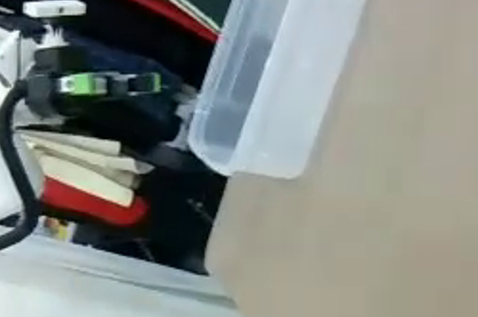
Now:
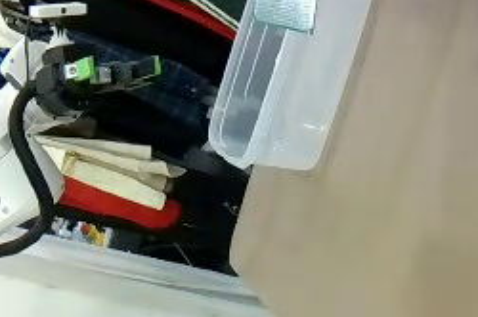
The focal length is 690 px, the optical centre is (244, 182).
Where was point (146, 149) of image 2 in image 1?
[114, 145]
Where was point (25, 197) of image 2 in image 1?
[7, 195]
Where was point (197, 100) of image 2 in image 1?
[169, 96]
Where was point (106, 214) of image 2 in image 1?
[70, 209]
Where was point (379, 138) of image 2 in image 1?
[369, 150]
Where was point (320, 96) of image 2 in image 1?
[307, 104]
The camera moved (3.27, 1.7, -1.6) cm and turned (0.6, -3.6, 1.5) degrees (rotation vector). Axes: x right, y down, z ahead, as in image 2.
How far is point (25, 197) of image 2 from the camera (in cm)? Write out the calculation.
In image 1: (7, 195)
Lens distortion: too large to triangulate
Estimated depth ≈ 87.8 cm
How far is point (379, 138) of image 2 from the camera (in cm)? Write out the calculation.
In image 1: (369, 150)
Lens distortion: small
With the camera's turn undone = (369, 150) rotated by (-0.6, 3.6, -1.5) degrees = (413, 153)
Parallax in x = 413 - 379 = 34 px
Pixels from centre = 413 - 244 = 169 px
Depth = (focal length · move right - pixels from centre · move ahead) / parallax = (690 · 3.27 - 169 · (-1.6)) / 34 = (2256.3 - (-270.4)) / 34 = 2526.7 / 34 = 74.3 cm
